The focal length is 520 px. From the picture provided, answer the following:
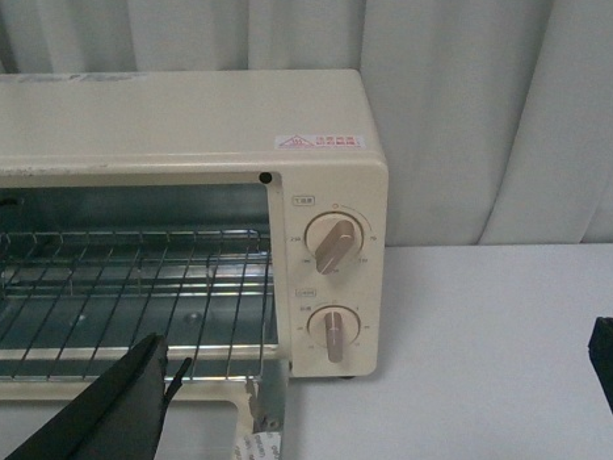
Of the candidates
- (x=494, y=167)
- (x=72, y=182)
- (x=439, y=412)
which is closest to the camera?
(x=72, y=182)

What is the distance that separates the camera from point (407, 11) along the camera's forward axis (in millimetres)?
433

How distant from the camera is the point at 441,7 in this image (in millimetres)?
432

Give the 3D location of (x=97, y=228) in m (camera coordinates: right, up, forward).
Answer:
(-0.202, 0.002, 0.509)

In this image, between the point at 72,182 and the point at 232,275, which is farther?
the point at 232,275

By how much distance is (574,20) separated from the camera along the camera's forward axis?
41.8 centimetres

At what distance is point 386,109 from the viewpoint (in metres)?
0.49

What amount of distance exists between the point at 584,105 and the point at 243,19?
0.32m

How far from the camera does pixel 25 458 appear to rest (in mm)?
69

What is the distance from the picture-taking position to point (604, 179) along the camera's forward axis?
517 mm

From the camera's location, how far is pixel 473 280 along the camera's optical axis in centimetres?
54.1

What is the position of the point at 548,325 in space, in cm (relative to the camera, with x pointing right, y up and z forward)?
(22.5, -8.8, 48.2)

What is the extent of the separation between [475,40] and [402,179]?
151 millimetres

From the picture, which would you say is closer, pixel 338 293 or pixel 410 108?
pixel 338 293

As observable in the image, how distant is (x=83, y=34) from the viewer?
1.501ft

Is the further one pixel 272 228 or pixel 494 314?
pixel 494 314

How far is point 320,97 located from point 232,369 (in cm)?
21.6

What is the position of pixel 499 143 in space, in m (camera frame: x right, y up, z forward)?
(0.191, 0.085, 0.511)

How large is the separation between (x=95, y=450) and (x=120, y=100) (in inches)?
14.69

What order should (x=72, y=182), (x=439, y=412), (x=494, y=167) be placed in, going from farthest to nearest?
(x=494, y=167) > (x=439, y=412) > (x=72, y=182)

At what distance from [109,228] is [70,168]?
0.21m

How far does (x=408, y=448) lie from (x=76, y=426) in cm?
34.3

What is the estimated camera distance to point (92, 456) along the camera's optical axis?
74 millimetres
